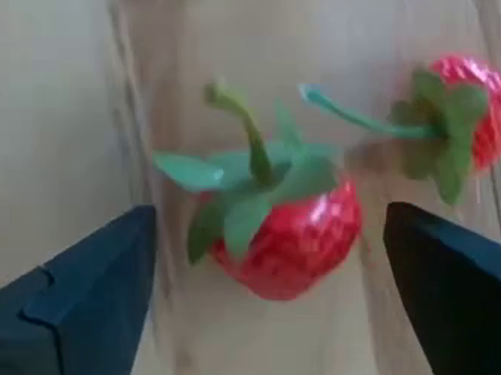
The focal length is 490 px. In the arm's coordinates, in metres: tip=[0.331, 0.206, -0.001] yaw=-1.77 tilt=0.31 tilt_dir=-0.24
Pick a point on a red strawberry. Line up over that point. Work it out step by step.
Red strawberry: pixel (302, 242)
Where the gripper would land: (280, 219)
Gap right in the image ≈ 0.001 m
Gap up in the image ≈ 0.000 m
Image right, in the arm's axes = (cos(yaw), sin(yaw)) = (cos(-1.77), sin(-1.77)) = (-0.198, -0.980)
Image up, in the arm's axes = (-sin(yaw), cos(yaw)) = (0.980, -0.198)
Move = gap right · image right + gap up · image up = 0.001 · (-0.198, -0.980) + 0.000 · (0.980, -0.198) = (0.000, -0.001) m
New position = tip + move = (0.331, 0.206) + (0.000, -0.001) = (0.331, 0.205) m
Length of the move = √(0.000² + (-0.001)²) = 0.001 m
Lined up before the move (within 0.02 m)? 0.001 < 0.02, so yes
